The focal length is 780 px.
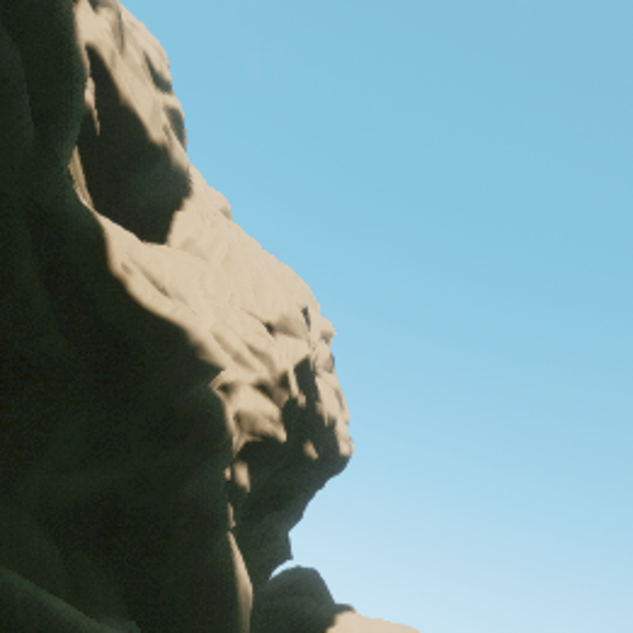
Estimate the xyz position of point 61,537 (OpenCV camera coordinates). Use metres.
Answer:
(-9.12, 7.71, 27.21)

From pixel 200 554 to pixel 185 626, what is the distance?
3012 millimetres

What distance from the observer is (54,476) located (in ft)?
89.1

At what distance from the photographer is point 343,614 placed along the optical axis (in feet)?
175

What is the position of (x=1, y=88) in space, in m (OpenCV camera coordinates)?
(-8.22, -5.92, 18.98)

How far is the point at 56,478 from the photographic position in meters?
27.7

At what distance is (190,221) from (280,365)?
13597 millimetres

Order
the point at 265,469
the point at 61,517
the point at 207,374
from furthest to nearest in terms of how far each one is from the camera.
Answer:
the point at 265,469, the point at 207,374, the point at 61,517

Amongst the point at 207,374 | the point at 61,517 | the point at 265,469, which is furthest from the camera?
the point at 265,469

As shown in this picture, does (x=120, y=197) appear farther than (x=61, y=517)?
Yes

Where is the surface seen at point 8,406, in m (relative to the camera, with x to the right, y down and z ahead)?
(-9.35, 2.65, 22.74)

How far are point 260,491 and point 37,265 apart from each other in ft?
91.8

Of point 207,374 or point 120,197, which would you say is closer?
point 207,374

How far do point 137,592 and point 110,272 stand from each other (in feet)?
43.7

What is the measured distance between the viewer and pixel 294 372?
169 ft

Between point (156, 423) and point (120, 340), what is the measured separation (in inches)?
158

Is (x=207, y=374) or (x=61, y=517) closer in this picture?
(x=61, y=517)

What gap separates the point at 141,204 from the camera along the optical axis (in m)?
54.4

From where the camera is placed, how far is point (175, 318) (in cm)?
2996

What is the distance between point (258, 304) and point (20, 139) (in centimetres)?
3020

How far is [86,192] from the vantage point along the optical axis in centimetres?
4258

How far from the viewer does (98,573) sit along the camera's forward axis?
27.6 m

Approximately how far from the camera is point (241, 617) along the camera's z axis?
37.5 m
